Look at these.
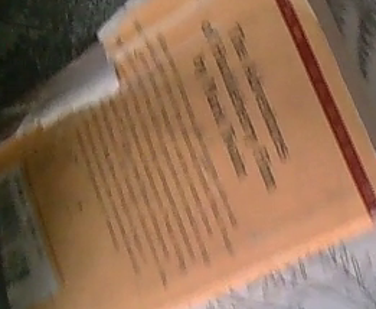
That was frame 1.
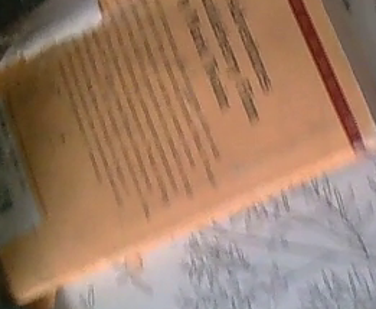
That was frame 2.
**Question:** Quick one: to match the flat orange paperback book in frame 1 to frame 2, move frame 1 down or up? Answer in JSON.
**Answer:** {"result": "up"}

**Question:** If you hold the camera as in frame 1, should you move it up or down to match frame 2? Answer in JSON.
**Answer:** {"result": "down"}

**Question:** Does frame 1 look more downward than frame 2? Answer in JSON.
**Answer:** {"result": "no"}

